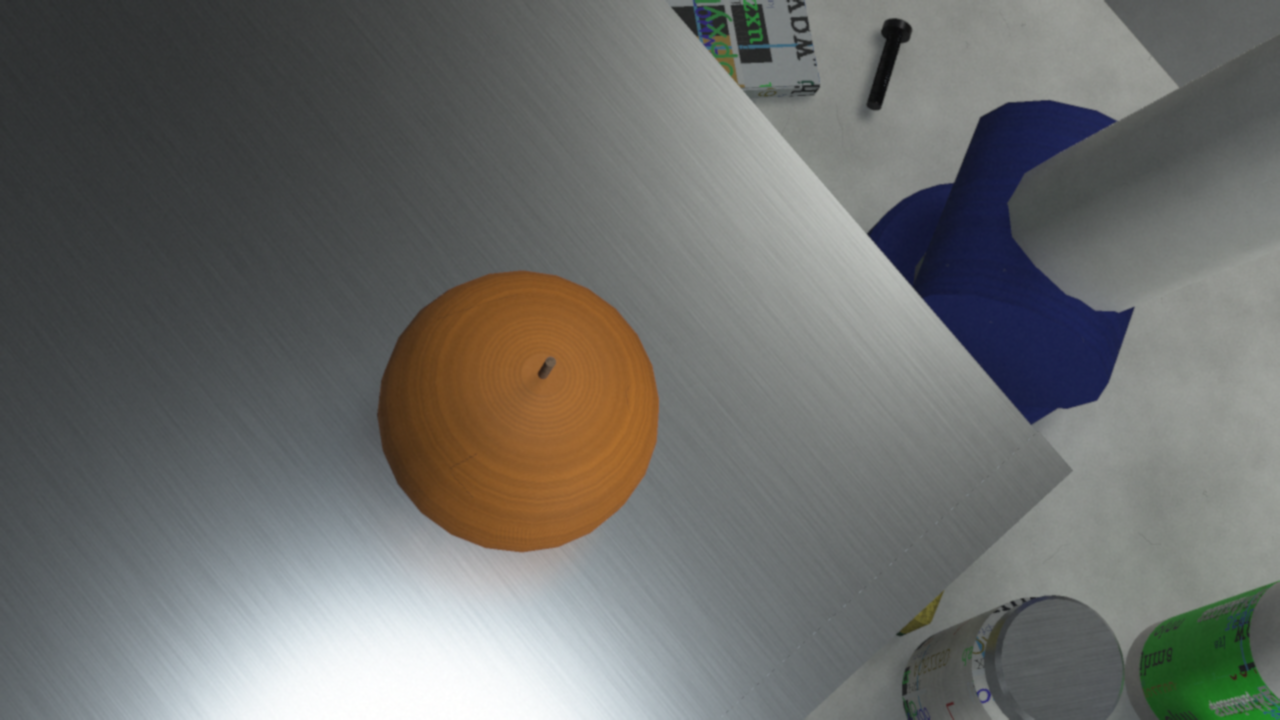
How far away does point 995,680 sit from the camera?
2.502 feet

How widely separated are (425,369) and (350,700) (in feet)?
0.299

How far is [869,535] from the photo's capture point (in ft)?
1.725

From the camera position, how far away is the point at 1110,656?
0.772 metres

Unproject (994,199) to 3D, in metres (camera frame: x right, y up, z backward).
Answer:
(0.150, 0.068, -0.802)

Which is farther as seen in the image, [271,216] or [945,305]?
[945,305]

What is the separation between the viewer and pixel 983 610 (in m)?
0.880

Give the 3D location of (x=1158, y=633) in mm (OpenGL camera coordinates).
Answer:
(239, -126, -870)

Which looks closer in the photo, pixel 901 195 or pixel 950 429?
pixel 950 429

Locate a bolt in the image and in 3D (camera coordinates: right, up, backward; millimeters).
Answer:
[887, 61], at (123, 149, -943)

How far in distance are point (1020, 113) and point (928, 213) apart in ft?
0.289

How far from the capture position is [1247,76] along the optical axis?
66.1 cm

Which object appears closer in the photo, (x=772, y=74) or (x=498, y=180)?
(x=498, y=180)

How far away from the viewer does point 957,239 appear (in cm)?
80.2

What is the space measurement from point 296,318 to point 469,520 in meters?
0.086

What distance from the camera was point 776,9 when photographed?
93.8 centimetres

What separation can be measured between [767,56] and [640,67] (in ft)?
1.269

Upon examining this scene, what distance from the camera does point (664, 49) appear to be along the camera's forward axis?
0.556 m
